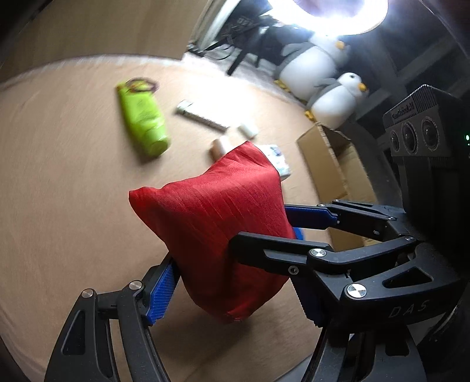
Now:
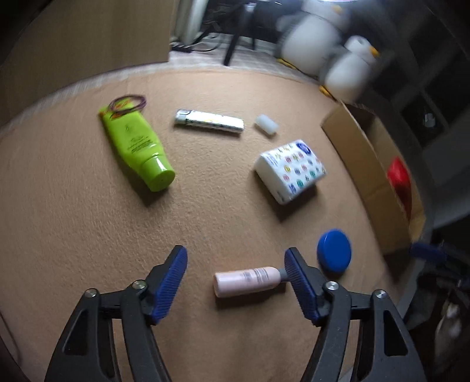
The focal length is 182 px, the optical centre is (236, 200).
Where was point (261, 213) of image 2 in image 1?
hidden
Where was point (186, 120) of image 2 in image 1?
[184, 111]
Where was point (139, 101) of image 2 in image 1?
[152, 86]
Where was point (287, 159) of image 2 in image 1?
hidden
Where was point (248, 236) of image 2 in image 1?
hidden
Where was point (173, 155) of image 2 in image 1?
[169, 134]
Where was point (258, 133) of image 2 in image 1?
[241, 134]
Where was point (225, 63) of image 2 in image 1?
[228, 73]
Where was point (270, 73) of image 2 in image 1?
[264, 90]
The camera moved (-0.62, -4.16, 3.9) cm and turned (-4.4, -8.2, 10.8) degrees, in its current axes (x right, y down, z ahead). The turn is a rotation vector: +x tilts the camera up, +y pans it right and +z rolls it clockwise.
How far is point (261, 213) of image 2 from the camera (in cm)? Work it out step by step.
Match in image 1: hidden, so can't triangulate
Depth by eye ≈ 17.9 cm
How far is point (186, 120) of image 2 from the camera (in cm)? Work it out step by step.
Match in image 1: (184, 111)
Lens distortion: too large to triangulate
Depth by eye ≈ 18.6 cm
